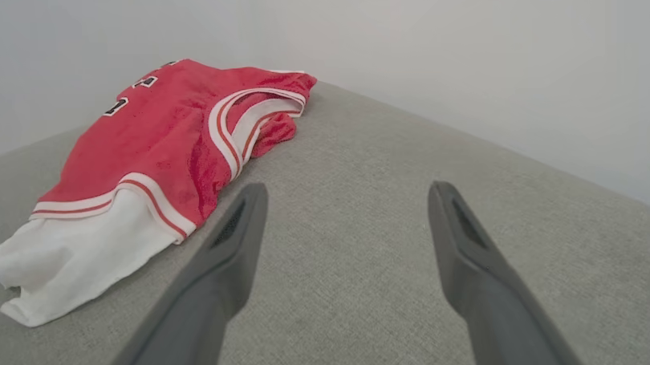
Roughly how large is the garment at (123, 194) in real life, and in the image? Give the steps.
Physical size ≈ 29.3 cm
Edge pixels: (2, 313), (255, 68)
Apparent size = √((255 - 2)² + (313 - 68)²) = 352 px
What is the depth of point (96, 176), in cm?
32.1
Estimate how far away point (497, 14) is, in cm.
50.4
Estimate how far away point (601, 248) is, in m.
0.275
